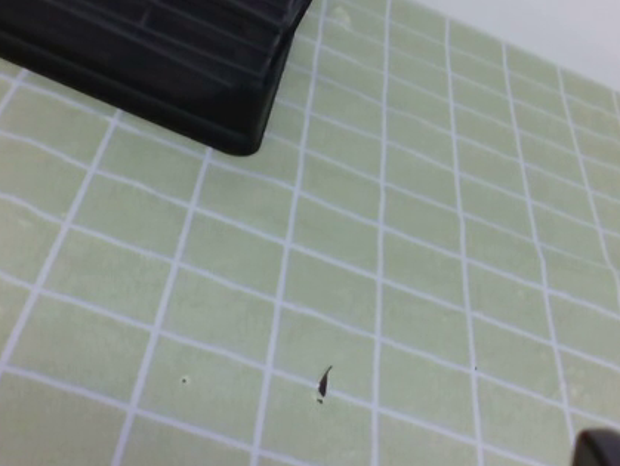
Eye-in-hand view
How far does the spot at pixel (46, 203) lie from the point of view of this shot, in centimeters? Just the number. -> 38.9
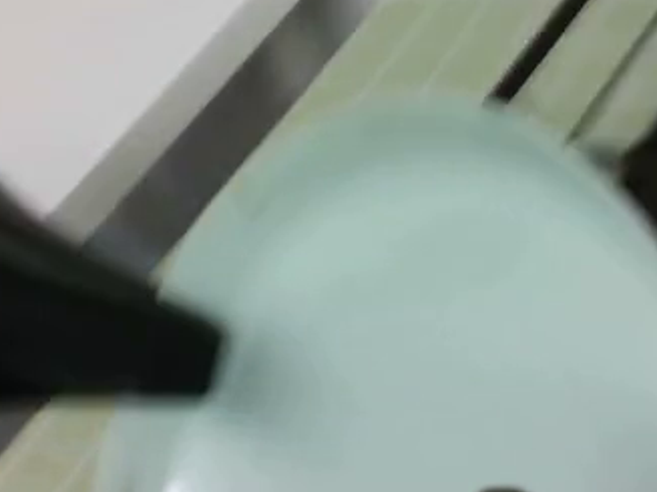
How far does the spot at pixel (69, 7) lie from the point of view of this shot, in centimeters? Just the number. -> 101.8
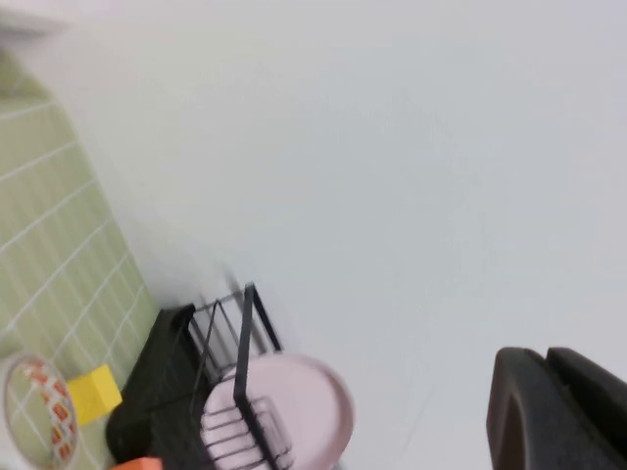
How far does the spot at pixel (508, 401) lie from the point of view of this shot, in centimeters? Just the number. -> 10.0
